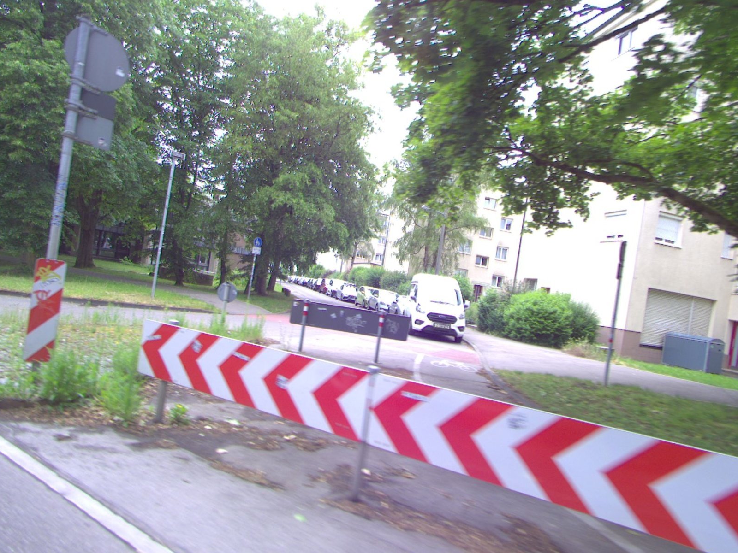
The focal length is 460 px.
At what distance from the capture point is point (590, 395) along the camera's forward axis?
308 inches

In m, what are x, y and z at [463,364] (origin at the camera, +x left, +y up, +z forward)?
(-2.33, -2.08, 11.16)

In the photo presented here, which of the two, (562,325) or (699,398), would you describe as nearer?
(699,398)

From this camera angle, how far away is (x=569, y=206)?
456 inches

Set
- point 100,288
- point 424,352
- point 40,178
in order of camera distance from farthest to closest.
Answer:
1. point 40,178
2. point 100,288
3. point 424,352

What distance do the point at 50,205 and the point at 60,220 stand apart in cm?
94

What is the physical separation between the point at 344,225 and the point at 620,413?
18070 millimetres

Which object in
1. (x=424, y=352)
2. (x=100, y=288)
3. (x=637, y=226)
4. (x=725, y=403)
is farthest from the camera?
(x=637, y=226)

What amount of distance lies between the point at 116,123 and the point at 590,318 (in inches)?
742

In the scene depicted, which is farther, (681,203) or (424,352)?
(424,352)

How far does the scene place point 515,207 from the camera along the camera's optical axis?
38.3ft

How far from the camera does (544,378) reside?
9.11 meters

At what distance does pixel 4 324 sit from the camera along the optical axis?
679 cm

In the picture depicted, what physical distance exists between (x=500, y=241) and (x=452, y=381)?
4083cm

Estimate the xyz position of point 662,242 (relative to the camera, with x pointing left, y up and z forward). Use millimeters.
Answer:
(-12827, 1423, 19860)

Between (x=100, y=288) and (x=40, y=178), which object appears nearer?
(x=100, y=288)

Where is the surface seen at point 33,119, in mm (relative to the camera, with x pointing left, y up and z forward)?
(11020, 4969, 15174)

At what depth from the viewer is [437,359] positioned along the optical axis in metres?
11.2

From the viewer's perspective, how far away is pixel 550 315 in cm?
1810

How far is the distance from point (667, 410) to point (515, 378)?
2510mm

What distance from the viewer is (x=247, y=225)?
22.2m

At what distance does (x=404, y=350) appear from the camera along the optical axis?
11998mm

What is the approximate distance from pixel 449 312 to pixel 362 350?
5.74 meters
